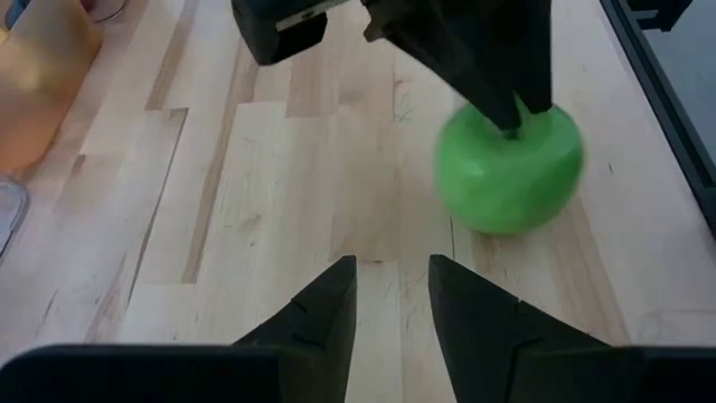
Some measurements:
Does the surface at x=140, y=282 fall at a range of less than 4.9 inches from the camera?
no

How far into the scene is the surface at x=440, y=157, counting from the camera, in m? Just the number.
0.193

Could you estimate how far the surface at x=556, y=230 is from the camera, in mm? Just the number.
224

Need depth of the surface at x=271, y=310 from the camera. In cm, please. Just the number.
22.0

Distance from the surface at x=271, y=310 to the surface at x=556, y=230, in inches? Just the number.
7.2

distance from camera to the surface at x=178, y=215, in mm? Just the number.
260

